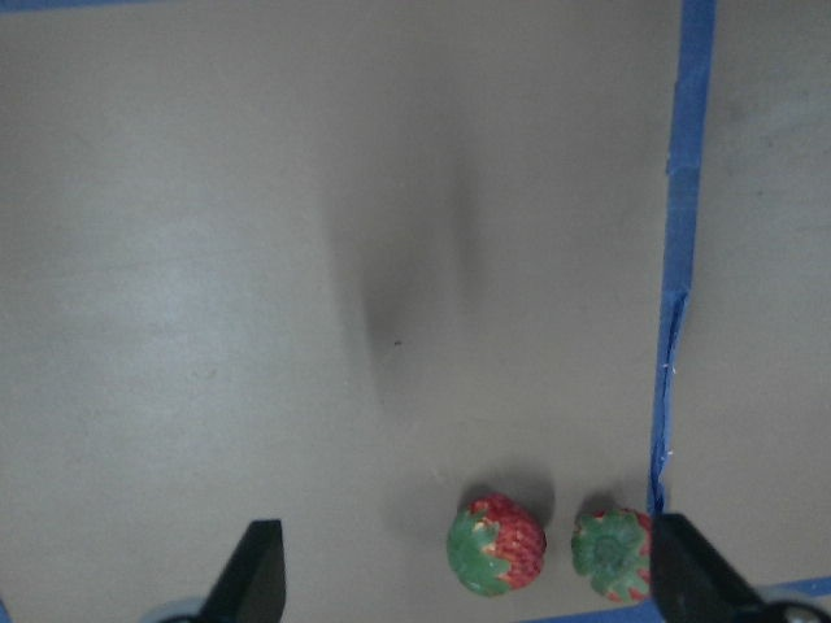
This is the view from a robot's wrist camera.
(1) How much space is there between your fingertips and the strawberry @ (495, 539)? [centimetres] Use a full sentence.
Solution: From the end effector fingertips to the strawberry @ (495, 539) it is 3.7 centimetres.
